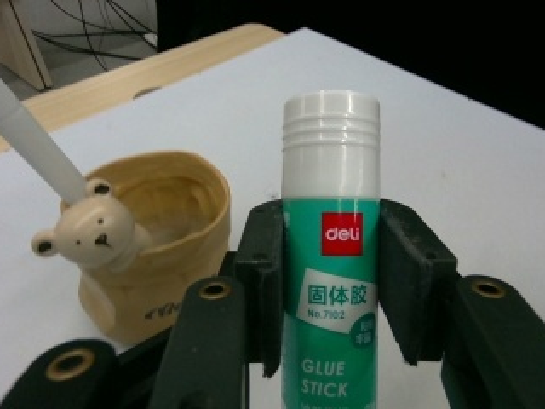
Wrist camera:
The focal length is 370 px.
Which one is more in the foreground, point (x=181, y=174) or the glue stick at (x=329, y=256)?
The glue stick at (x=329, y=256)
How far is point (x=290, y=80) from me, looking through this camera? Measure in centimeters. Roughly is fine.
42 centimeters
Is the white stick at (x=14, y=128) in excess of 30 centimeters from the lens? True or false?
False
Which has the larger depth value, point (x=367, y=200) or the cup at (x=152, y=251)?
The cup at (x=152, y=251)
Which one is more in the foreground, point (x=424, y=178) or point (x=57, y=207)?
Point (x=57, y=207)
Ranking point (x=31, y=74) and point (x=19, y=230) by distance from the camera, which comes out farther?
Point (x=31, y=74)
